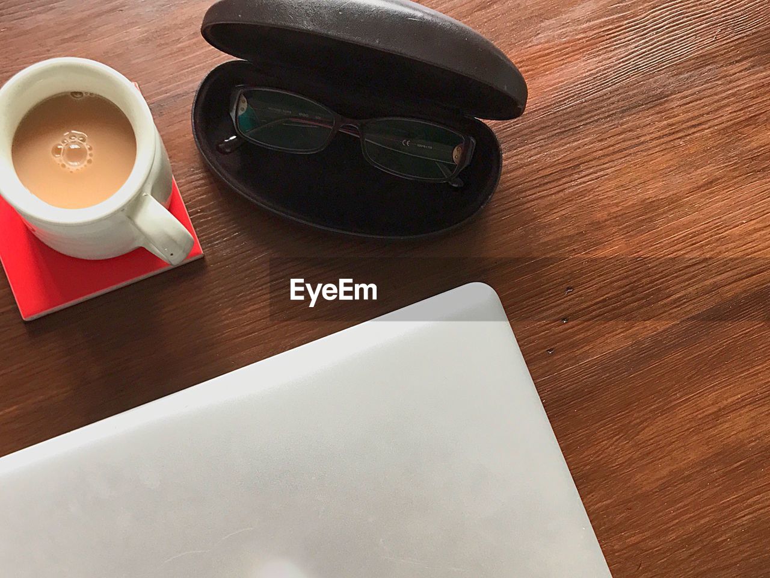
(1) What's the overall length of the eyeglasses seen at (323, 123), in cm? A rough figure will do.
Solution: I'd say 14 cm.
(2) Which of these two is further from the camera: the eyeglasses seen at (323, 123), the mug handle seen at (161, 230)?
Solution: The eyeglasses is further.
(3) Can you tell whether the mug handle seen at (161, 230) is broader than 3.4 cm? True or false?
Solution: false
